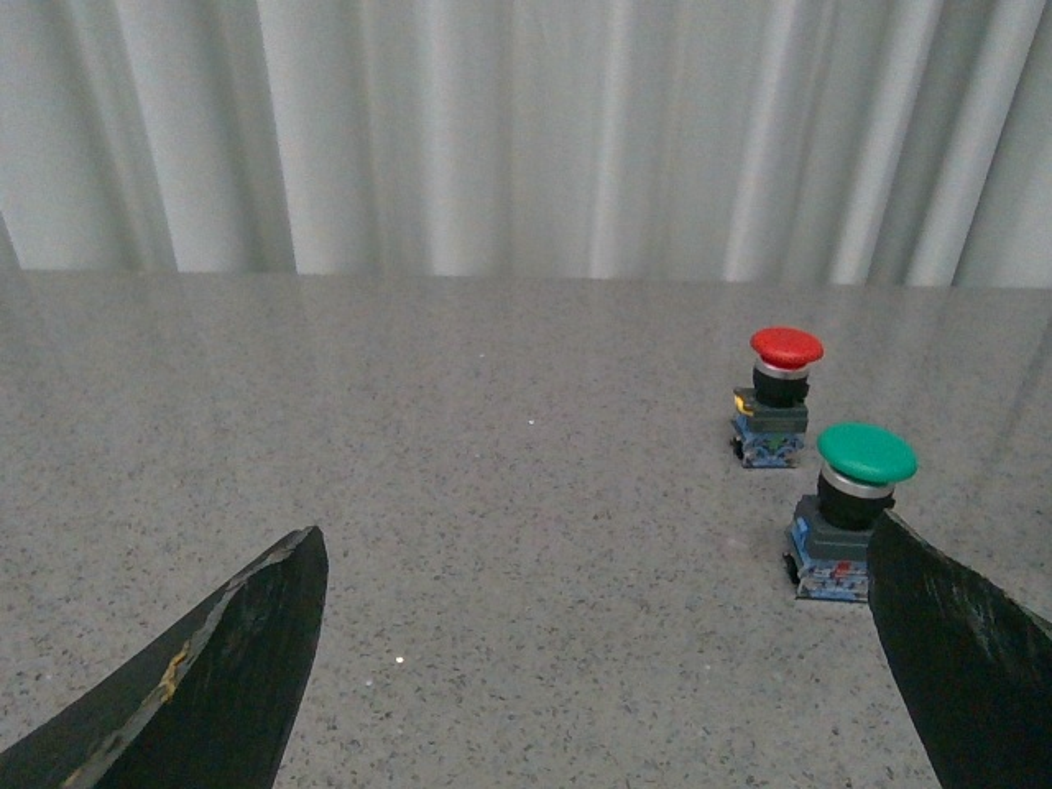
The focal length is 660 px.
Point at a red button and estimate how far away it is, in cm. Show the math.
Pixel: (783, 346)
Endpoints: (755, 348), (822, 348)
Span in pixels = 822 - 755 = 67 px
Real span ≈ 3.5 cm
Distance = focal length * real span / span in pixels = 660 * 3.5 / 67 = 34.5 cm
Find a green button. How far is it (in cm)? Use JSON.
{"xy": [867, 452], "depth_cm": 26.3}
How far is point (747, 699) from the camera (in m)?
0.250
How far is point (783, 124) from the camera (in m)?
0.605
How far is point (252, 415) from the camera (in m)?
0.436
